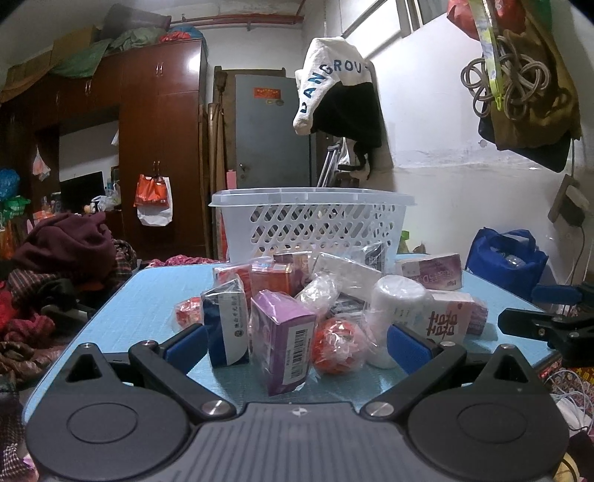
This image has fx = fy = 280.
1. How far back from the purple box at (284, 344) is the blue table at (155, 293) along the optical axis in cm?
18
2. Which has the lower depth value, the white basket at (312, 225) or the spot at (211, 170)?
white basket at (312, 225)
3. Please report the distance between the lens and the spot at (301, 161). (in cm)
273
4. Say which is nearer to the lens: the spot at (212, 125) or the spot at (327, 130).
spot at (327, 130)
5. Give me the range from the camera to the spot at (333, 78). (in cm)
114
6. Less than 320 centimetres from the camera: is that where the spot at (160, 256) is? Reply YES or NO.
YES
7. Compute the depth of the spot at (336, 193) in camera coordinates. (in cm)
33
